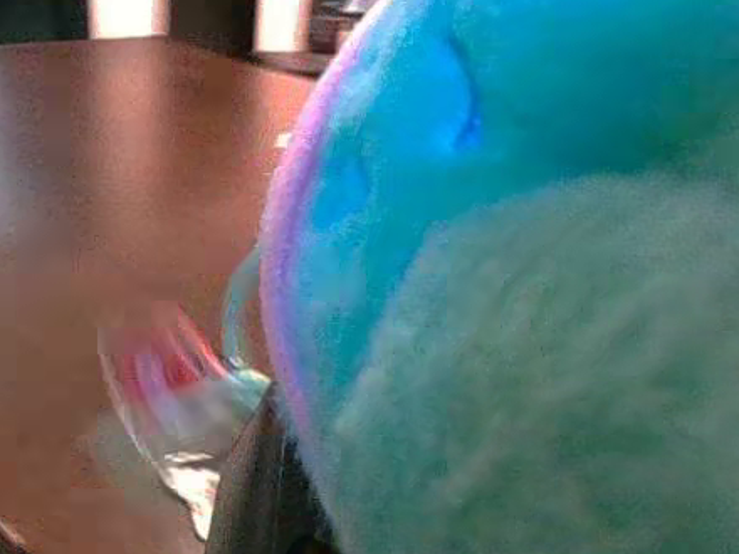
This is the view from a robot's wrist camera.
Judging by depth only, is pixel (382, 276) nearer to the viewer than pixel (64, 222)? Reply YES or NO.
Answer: YES
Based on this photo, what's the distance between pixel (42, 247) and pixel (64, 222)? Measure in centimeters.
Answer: 3.9
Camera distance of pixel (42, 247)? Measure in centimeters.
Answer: 38.4
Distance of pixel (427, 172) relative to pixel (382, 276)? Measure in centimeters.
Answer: 1.0
